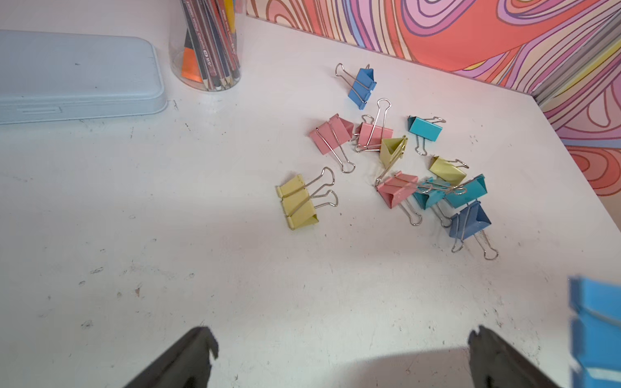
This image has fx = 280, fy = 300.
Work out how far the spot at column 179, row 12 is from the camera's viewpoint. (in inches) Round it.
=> 12 inches
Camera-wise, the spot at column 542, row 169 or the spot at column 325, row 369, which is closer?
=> the spot at column 325, row 369
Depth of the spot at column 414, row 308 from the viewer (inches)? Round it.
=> 12 inches
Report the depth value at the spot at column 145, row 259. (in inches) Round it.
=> 10 inches
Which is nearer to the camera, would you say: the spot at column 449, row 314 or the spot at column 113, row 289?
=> the spot at column 113, row 289
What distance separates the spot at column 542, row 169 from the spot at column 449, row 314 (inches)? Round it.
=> 16 inches
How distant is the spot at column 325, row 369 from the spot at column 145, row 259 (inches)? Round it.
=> 7 inches
